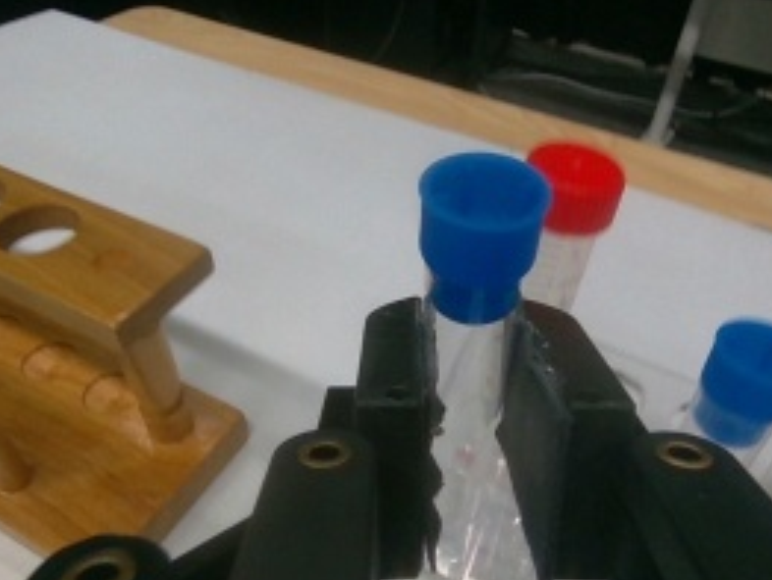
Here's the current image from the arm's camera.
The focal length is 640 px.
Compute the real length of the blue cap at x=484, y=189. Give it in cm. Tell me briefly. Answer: Approximately 1.9 cm.
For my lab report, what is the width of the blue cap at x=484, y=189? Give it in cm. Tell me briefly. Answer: That'd be about 1.2 cm.
